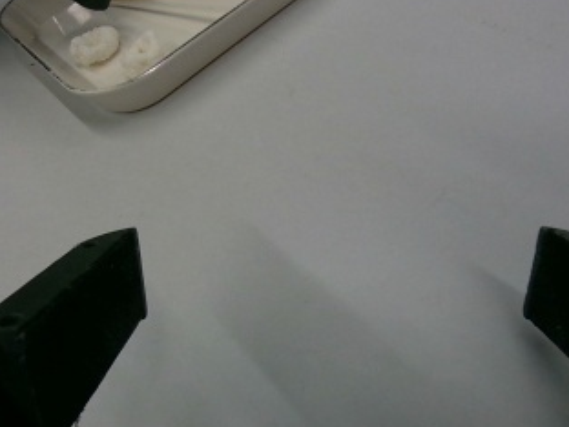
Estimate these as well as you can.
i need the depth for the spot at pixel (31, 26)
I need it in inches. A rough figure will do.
10 in, roughly.

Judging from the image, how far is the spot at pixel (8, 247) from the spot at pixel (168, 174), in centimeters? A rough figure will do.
Estimated: 7 cm.

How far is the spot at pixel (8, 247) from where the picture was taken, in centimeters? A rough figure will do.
The camera is 15 cm from the spot at pixel (8, 247).

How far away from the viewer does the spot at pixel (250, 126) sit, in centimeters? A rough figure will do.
Its depth is about 16 cm.

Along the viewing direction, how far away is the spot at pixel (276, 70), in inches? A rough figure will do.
I'd estimate 7 in.

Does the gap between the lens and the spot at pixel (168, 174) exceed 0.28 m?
Nope.

